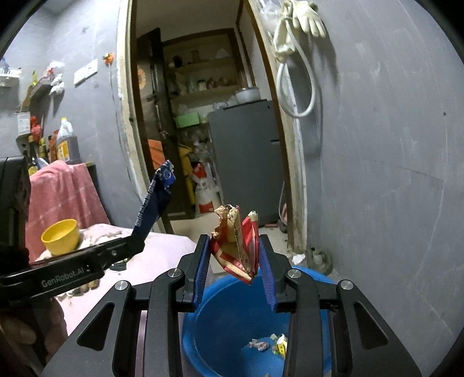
The distance between the lens and the crumpled red wrapper located at (236,246) is 113 mm.
Looking through the camera, the blue bin located at (231,319) is about 327 mm away.
The direct distance between the blue bin located at (231,319) and the crumpled red wrapper located at (236,246) works out to 326 mm.
